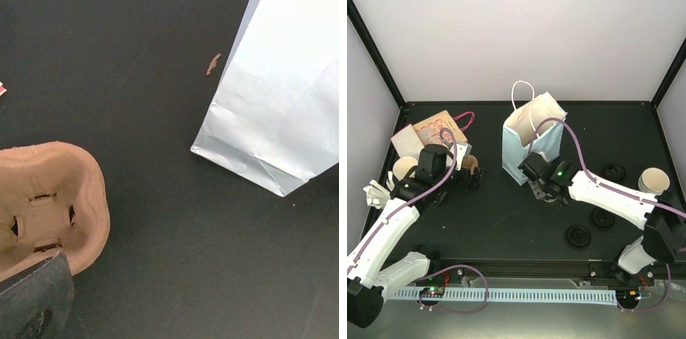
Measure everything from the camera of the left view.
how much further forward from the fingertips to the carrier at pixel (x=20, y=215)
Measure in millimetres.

Looks like 143 mm.

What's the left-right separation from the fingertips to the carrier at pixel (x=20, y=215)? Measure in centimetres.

Estimate: 16.3 cm to the left.

